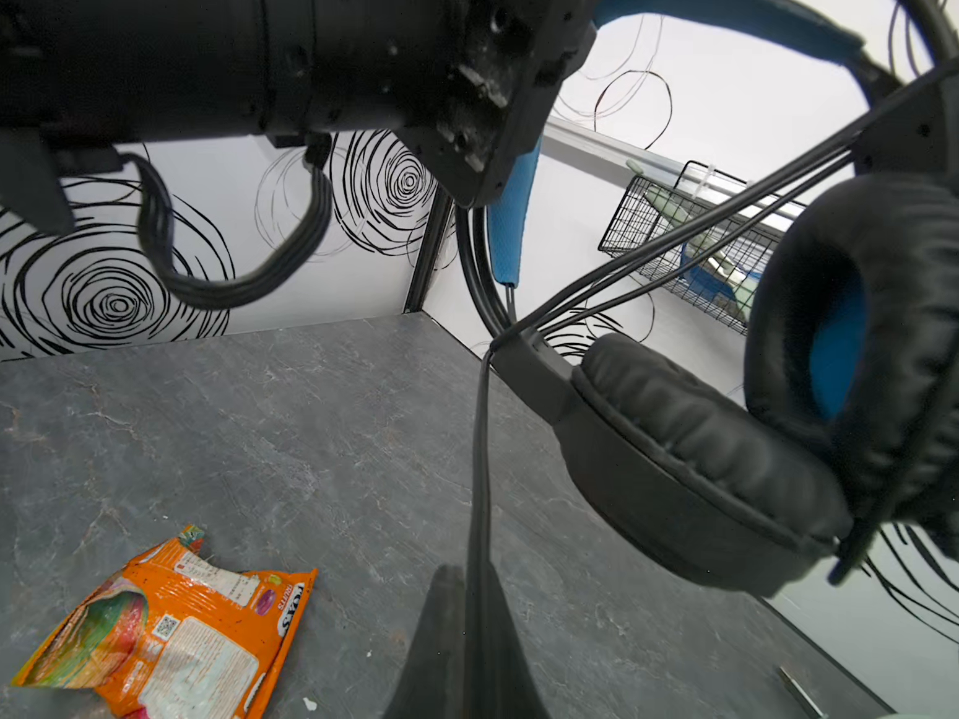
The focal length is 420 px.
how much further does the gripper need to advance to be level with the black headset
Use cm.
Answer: Approximately 2.1 cm.
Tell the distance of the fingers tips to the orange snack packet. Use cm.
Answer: Approximately 29.7 cm.
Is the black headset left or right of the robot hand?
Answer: Right.
